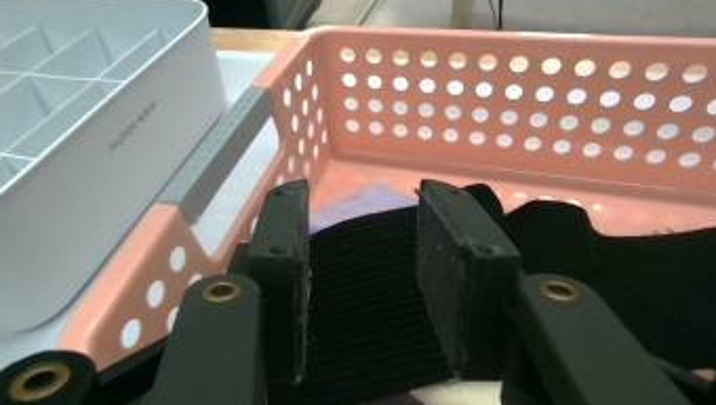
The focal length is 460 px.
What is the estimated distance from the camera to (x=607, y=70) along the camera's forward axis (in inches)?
8.88

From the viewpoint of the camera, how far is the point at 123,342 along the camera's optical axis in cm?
14.0

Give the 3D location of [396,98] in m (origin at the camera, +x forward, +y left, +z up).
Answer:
(0.265, -0.022, 0.060)

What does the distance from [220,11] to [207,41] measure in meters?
1.225

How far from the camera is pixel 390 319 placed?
0.174m

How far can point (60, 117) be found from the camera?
26.5 cm

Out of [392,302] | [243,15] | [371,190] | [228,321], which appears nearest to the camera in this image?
[228,321]

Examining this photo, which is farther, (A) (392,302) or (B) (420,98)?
(B) (420,98)

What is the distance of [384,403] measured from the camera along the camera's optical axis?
174 mm

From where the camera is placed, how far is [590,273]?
0.653 ft

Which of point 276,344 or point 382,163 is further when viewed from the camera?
point 382,163

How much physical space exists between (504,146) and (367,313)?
141mm

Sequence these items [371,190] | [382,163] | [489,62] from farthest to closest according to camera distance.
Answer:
[382,163] > [371,190] > [489,62]

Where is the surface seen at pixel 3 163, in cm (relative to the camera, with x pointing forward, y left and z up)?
(23.4, 19.2, 2.1)

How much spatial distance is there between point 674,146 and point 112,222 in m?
0.298

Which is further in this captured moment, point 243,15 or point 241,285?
point 243,15

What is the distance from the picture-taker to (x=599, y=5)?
6.132ft

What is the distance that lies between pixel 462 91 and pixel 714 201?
0.464 feet

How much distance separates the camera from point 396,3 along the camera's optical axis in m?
2.073

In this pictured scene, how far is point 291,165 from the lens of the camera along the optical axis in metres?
0.244

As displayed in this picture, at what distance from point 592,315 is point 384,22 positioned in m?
2.029

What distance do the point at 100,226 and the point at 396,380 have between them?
0.174 meters

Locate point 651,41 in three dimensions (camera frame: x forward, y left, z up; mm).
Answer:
(215, -133, 73)
